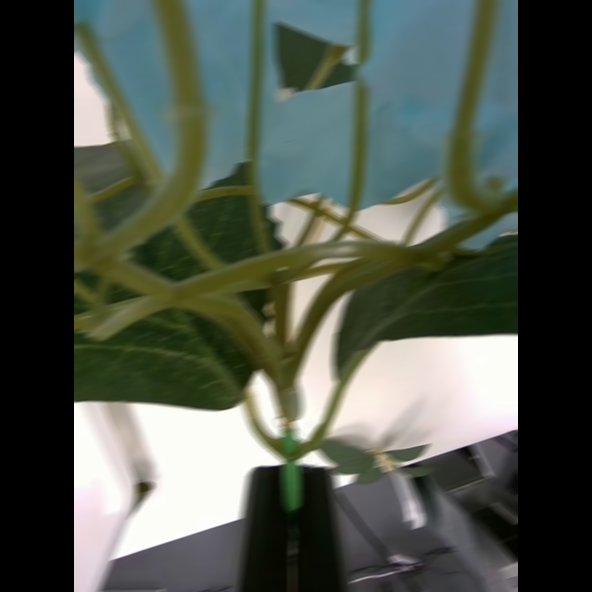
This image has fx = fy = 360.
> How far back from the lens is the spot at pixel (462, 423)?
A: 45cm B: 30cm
A
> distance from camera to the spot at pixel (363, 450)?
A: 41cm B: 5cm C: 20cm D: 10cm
A
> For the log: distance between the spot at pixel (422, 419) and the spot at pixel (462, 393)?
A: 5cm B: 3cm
A
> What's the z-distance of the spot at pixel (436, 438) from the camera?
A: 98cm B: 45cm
B
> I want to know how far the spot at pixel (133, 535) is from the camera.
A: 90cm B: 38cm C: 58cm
B
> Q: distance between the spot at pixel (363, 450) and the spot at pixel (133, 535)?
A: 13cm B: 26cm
B
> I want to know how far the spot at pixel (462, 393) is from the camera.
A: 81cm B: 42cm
B
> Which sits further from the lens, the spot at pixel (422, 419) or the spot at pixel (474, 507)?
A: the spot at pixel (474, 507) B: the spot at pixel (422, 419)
A
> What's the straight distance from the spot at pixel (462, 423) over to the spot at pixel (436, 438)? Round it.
4cm
